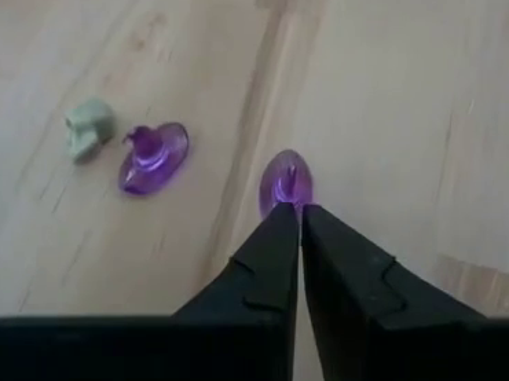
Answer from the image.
- How far the fingers are from the small purple trinket at 285,182? Answer in centimeters.
- 1.9 cm
- What lateral correction lines the TCP up with the greyish trinket at 91,129? Answer in centimeters.
- left by 5.7 cm
- The greyish trinket at 91,129 — depth? Answer in centimeters.
- 12.2 cm
- by how far is the greyish trinket at 91,129 above or below the gripper axis in the wrist cam image
Answer in centimeters.
- up by 1.8 cm
